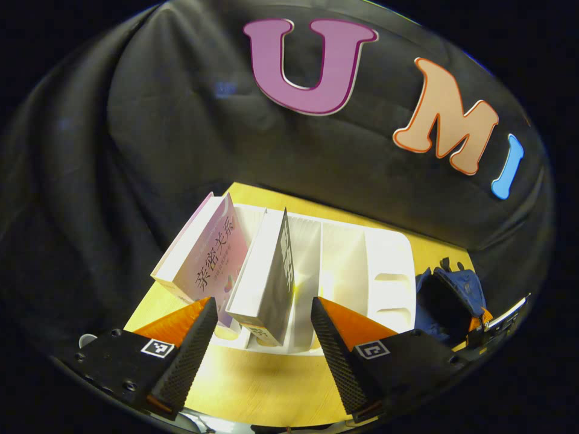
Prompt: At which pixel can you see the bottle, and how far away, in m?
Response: This image doesn't seem to have a bottle in it.

Prompt: Depth reading at the dark book?
Response: Roughly 0.165 metres.

Prompt: Locate the white plastic bookshelf with one point.
Response: (345, 265)

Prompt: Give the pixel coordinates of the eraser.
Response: This photo doesn't show any eraser.

Prompt: Camera distance of the pale pink book?
Response: It's 0.200 metres away.

